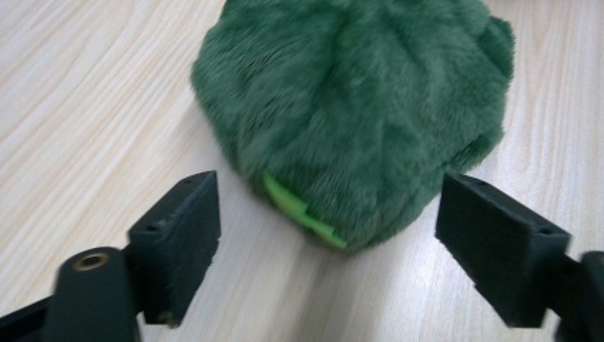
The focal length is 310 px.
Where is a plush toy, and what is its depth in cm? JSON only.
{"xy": [356, 107], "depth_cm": 12.7}
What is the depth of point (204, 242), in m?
0.086
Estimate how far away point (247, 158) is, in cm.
13.9
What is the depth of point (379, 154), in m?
0.127
